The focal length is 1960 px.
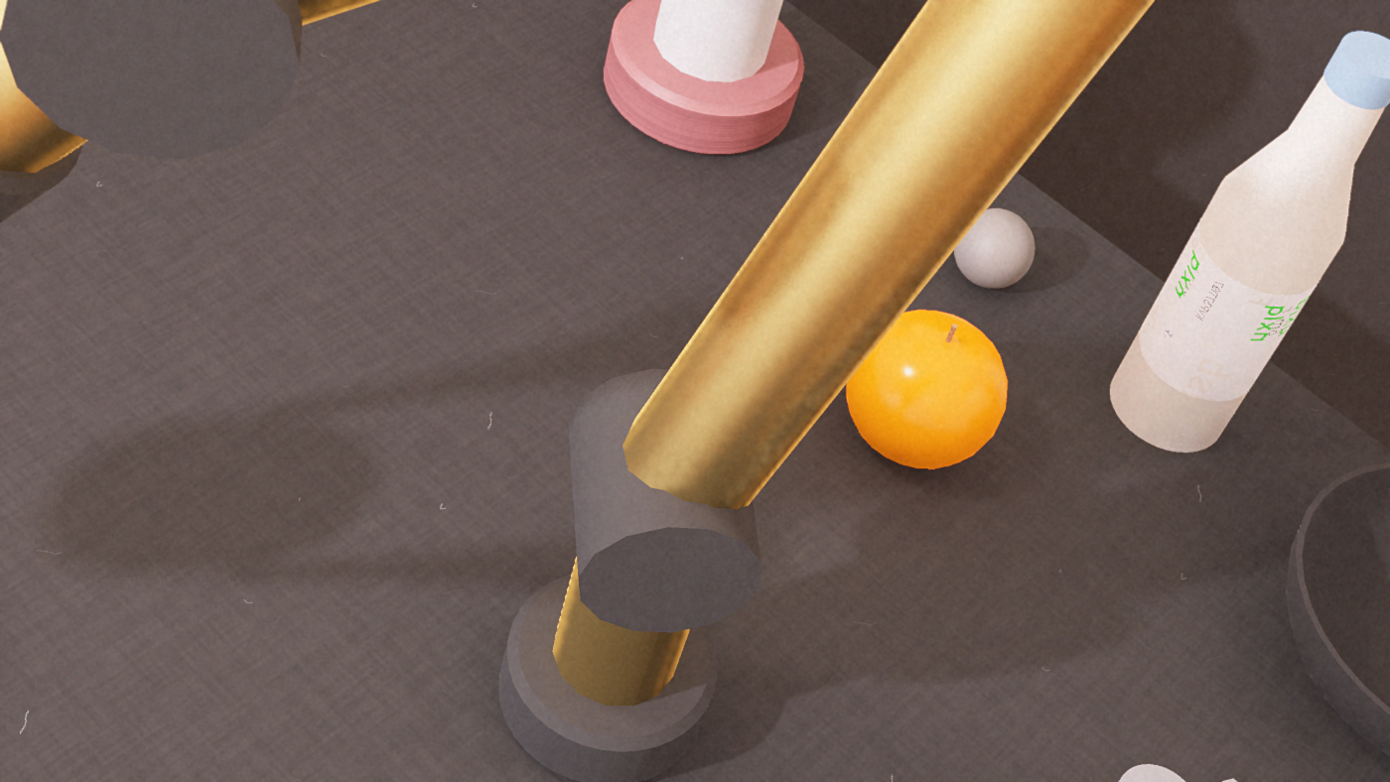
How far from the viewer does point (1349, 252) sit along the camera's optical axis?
1.390 m

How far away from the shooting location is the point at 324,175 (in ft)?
3.204

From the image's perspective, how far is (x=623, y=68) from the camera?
40.51 inches

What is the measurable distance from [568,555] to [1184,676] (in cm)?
28.2

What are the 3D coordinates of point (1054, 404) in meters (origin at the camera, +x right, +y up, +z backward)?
(0.179, -0.007, -0.976)

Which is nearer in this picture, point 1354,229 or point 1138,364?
point 1138,364

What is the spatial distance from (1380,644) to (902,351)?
26.4 centimetres

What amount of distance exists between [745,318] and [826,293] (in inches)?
1.36

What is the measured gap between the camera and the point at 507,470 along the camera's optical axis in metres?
0.880

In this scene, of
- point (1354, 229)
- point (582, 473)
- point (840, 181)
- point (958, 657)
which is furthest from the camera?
point (1354, 229)

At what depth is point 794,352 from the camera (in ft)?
2.029

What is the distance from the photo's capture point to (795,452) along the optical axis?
0.922 meters

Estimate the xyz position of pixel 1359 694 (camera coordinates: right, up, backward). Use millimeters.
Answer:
(278, -127, -822)

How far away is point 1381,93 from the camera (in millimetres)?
817

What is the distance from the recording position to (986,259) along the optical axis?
39.07 inches

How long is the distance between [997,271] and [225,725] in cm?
44.8

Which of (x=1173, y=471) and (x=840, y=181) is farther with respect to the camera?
(x=1173, y=471)
